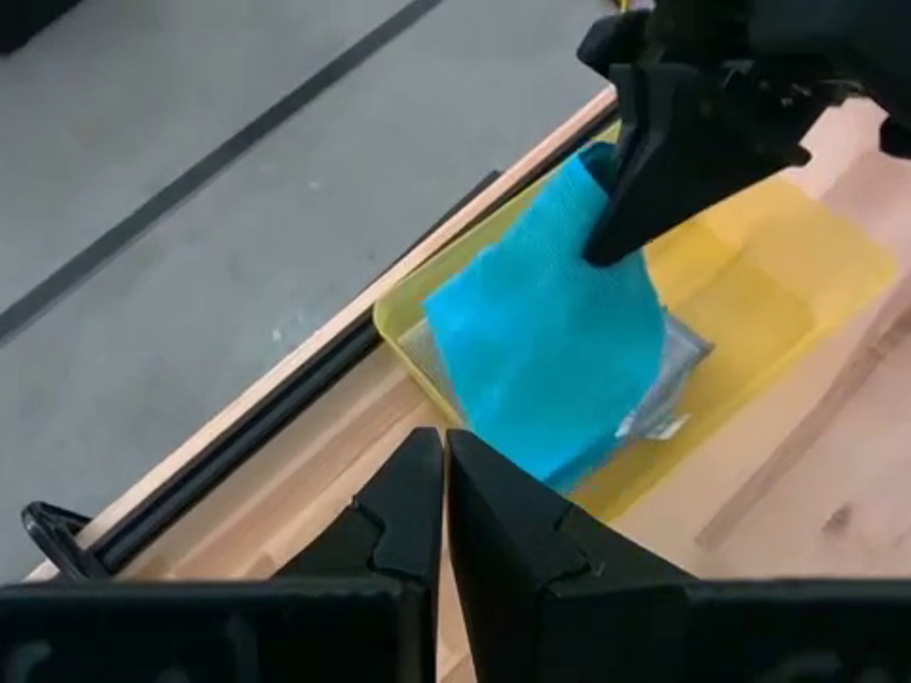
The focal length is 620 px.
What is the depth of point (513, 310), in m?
0.269
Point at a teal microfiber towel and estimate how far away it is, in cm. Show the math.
Pixel: (545, 321)
Edge pixels: (497, 243), (644, 393)
Span in the image = √((644 − 497)² + (393 − 243)²) = 210 px
Actual span ≈ 9.3 cm
Depth = focal length × actual span ÷ span in the image = 620 × 9.3 ÷ 210 = 27.5 cm
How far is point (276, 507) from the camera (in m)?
0.405
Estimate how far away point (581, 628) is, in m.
0.048
